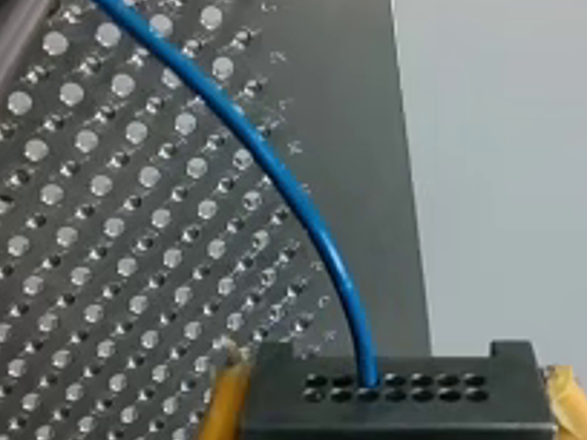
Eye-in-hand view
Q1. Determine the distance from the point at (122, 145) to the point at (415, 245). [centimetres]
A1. ~13.9 centimetres.

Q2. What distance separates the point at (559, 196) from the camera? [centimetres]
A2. ~117.3 centimetres.

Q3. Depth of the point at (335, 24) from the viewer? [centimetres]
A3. ~35.8 centimetres.

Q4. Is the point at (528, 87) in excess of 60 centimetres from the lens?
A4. Yes.

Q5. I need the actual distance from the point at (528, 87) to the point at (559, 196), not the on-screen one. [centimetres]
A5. ~17.0 centimetres.

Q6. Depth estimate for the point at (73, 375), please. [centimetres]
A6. ~41.6 centimetres.

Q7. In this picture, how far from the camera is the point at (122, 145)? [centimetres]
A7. ~37.0 centimetres.

